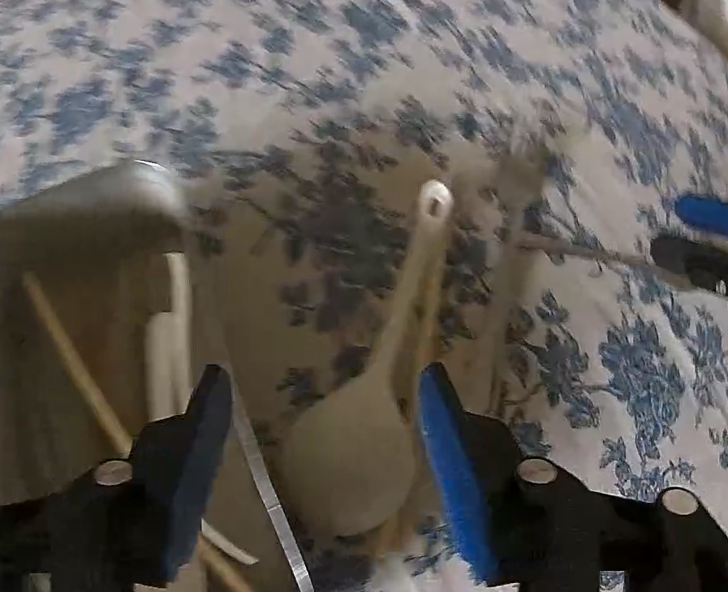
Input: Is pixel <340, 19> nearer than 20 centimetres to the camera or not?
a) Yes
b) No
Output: b
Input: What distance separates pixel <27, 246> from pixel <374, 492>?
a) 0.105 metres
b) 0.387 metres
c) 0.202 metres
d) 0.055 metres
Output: c
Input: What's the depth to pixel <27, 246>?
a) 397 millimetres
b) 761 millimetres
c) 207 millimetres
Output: c
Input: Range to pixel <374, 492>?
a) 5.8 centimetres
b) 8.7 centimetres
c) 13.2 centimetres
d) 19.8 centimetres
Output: d
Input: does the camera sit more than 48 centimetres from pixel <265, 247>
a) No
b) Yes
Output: a
